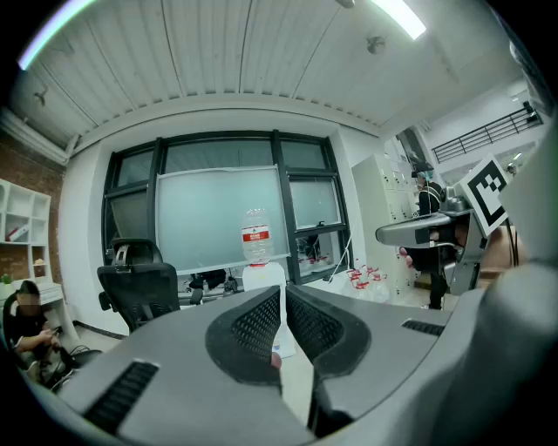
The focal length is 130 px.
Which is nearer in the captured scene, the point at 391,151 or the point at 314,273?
the point at 314,273

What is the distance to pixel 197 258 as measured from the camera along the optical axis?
4.470 feet

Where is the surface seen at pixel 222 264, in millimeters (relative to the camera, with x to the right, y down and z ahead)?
(-673, 494, 1434)

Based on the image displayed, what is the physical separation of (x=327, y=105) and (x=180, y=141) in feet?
7.446

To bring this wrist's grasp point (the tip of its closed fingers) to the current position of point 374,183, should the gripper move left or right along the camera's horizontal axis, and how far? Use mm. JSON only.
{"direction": "right", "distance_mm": 1115}

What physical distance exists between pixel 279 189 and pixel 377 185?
1222mm

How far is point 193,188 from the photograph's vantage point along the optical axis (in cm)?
142.8

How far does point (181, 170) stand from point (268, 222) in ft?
4.912

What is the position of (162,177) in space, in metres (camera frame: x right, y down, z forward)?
(-1.512, -0.579, 1.316)

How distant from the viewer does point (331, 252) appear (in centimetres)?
203.4

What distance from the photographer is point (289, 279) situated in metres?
1.650

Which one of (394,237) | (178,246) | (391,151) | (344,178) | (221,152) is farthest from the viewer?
(391,151)

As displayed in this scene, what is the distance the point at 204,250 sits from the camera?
4.579 ft

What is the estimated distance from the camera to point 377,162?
1.272m

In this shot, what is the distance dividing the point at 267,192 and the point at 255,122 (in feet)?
3.329

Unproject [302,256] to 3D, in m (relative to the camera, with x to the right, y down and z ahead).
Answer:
(0.316, 0.503, 1.883)

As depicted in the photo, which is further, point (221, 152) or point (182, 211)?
point (221, 152)

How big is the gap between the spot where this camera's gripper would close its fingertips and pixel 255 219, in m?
0.853

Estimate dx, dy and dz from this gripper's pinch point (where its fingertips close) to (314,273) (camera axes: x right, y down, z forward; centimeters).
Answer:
(46.7, 67.5, 164.4)

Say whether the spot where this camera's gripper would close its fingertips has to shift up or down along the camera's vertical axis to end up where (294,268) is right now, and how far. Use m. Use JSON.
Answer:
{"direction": "down", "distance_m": 0.515}

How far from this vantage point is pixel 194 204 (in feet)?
4.643

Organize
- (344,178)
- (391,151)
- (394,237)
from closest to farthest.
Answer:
(394,237), (344,178), (391,151)

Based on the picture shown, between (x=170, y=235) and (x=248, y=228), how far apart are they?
3.722 ft

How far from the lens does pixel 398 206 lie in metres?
1.262

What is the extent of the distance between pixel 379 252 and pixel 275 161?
1.790m

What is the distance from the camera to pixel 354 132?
1.869m

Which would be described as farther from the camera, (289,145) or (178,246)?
(289,145)
